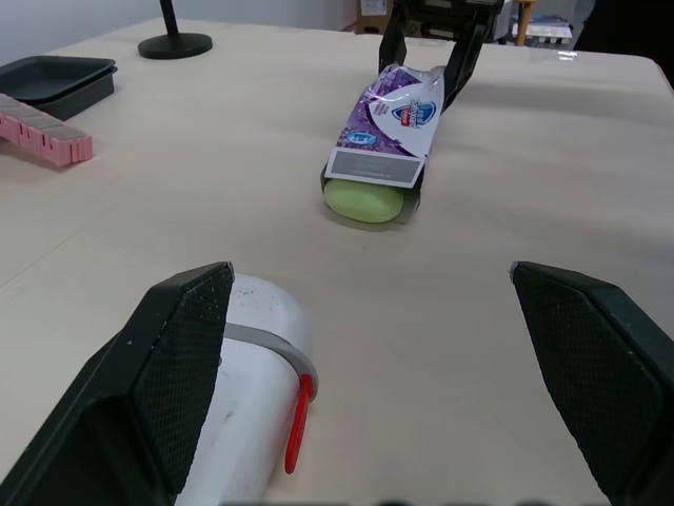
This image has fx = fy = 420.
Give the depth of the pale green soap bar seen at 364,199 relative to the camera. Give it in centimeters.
25.6
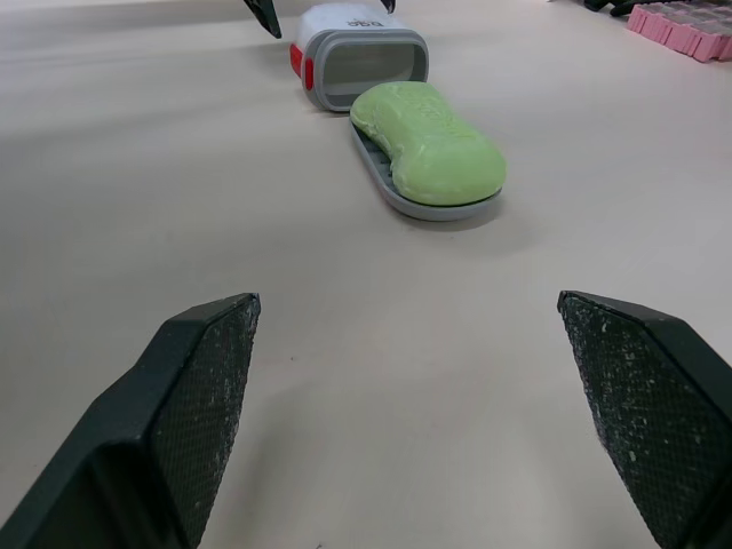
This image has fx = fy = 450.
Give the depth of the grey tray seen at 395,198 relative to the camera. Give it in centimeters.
20.3
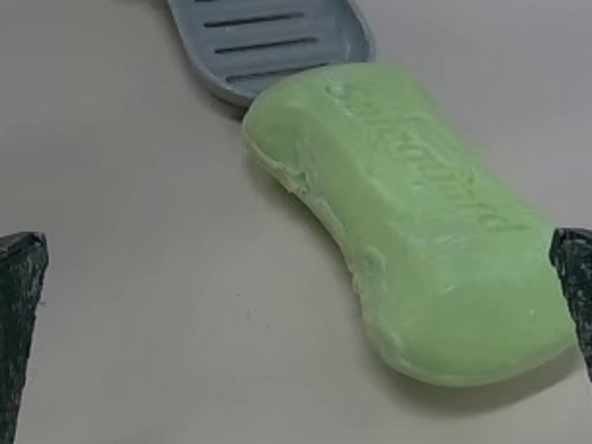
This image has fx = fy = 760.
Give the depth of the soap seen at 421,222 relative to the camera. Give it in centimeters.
16.0
